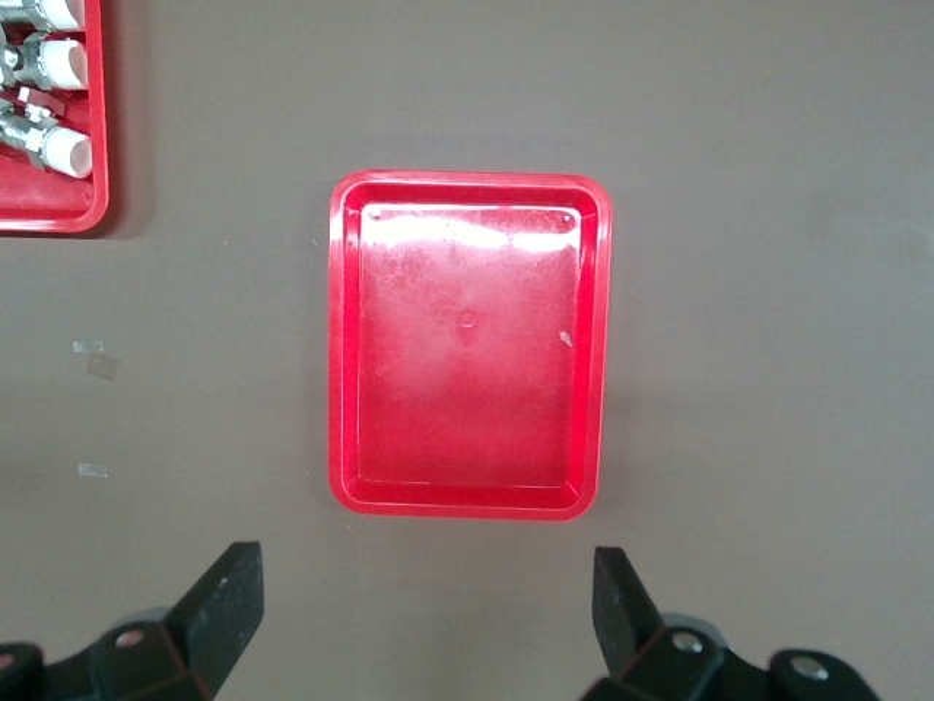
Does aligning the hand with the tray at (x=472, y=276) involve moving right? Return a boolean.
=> true
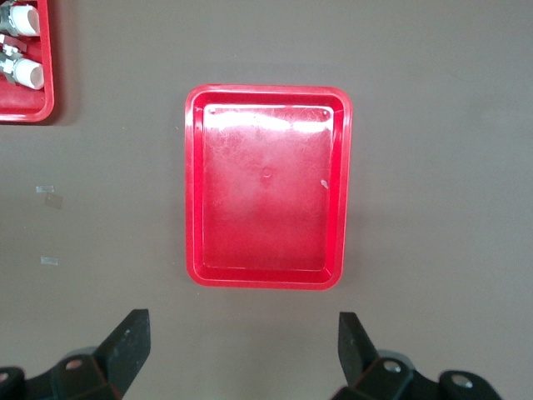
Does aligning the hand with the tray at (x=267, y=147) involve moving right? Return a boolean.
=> true
